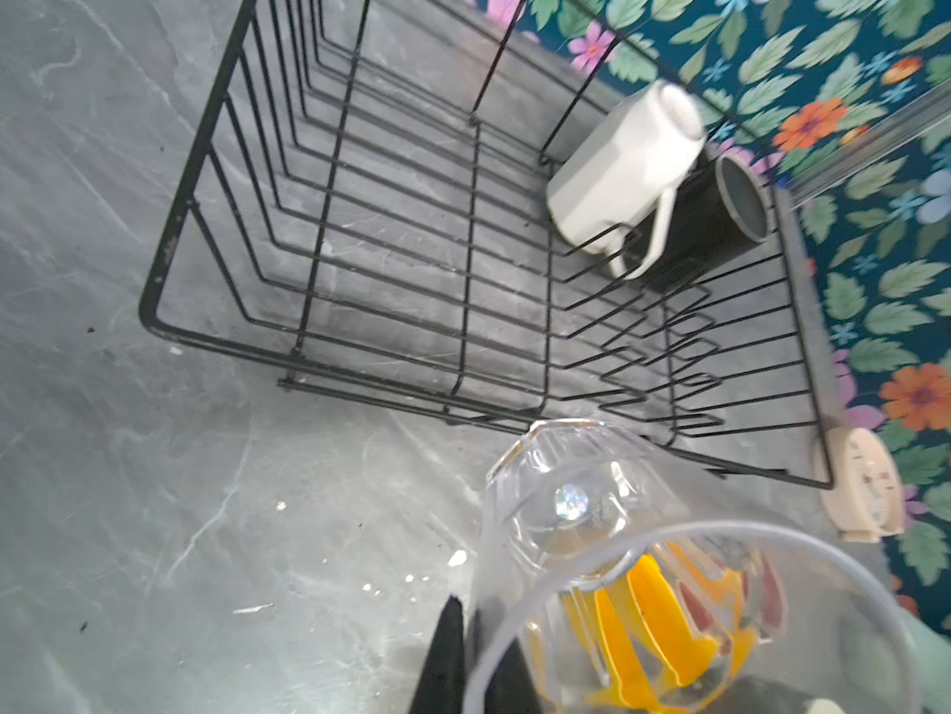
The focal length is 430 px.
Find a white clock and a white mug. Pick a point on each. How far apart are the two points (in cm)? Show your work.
White clock: pixel (865, 504), depth: about 50.9 cm
White mug: pixel (619, 178), depth: about 33.0 cm
Difference across the image: about 45.3 cm
Depth difference = 50.9 - 33.0 = 17.9 cm
Total distance = sqrt(difference across the image^2 + depth difference^2) = sqrt(45.3^2 + 17.9^2) = 48.7 cm
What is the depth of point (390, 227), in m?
0.34
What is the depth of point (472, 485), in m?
0.31
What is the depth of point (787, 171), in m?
0.73
